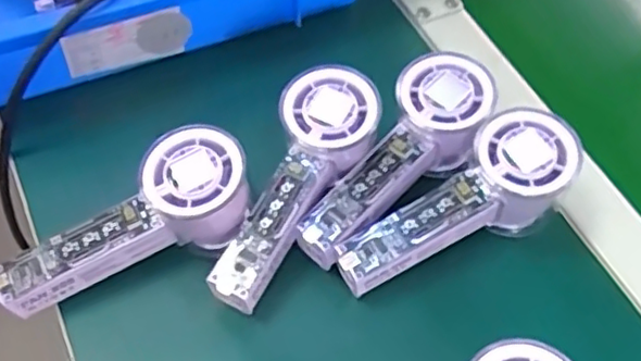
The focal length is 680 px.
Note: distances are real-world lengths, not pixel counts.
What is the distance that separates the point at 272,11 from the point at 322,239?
19.4cm

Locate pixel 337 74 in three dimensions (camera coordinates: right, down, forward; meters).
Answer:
(0.010, -0.063, 0.407)

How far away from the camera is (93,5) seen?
0.415 meters

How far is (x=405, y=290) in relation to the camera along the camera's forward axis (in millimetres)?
403

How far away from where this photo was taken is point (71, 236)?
37.5 cm

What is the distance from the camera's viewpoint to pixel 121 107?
0.480 metres

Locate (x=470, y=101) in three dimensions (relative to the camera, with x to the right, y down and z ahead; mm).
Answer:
(89, -46, 403)

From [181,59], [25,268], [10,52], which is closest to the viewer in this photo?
[25,268]

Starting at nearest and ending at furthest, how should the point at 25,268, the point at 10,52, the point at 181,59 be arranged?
1. the point at 25,268
2. the point at 10,52
3. the point at 181,59

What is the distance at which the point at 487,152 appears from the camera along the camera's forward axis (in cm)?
38.8

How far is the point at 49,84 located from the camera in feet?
1.505

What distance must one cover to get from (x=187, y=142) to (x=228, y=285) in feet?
0.268

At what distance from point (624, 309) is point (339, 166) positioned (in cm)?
18.1

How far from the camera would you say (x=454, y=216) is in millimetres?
379

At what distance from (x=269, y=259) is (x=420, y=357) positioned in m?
0.107

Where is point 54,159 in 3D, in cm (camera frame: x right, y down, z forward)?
(-18.1, -1.4, 46.7)

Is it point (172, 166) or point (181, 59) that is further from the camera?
point (181, 59)

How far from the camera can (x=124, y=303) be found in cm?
39.5

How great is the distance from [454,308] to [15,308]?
0.803 ft

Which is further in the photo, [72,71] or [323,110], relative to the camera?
[72,71]

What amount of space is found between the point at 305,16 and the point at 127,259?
0.746 ft

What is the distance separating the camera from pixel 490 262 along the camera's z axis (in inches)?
15.91
